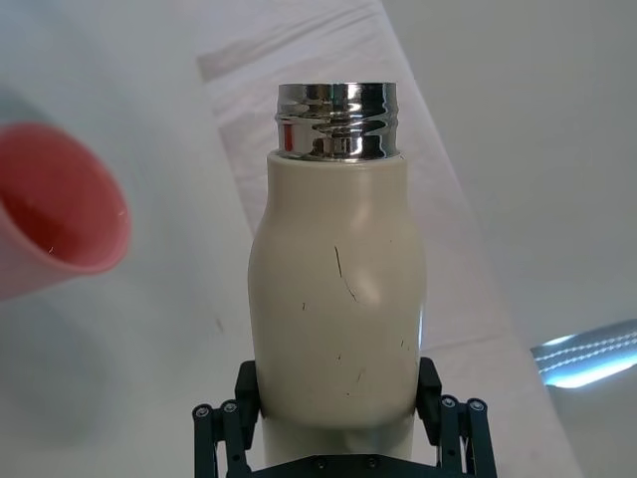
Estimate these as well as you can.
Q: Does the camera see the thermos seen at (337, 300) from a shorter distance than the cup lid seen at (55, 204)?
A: yes
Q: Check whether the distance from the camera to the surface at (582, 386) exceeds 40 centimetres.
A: yes
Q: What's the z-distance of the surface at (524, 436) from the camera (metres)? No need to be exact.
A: It's 0.52 metres away.
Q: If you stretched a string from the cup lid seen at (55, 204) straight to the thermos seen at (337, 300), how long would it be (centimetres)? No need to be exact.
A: It comes to 15 centimetres.
